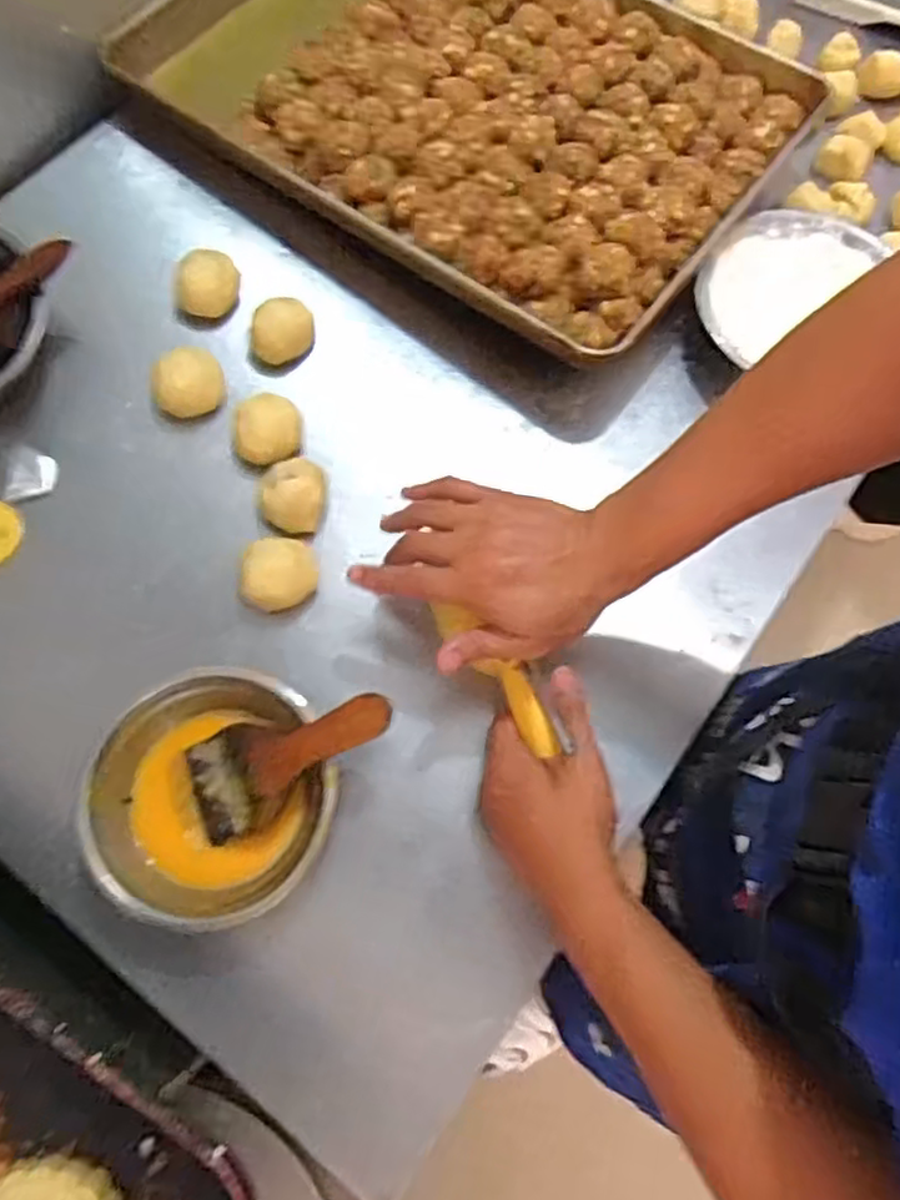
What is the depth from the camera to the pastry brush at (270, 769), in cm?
54.8
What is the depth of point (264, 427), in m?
0.64
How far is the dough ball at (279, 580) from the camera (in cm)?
62.8
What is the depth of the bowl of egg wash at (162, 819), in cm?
56.5
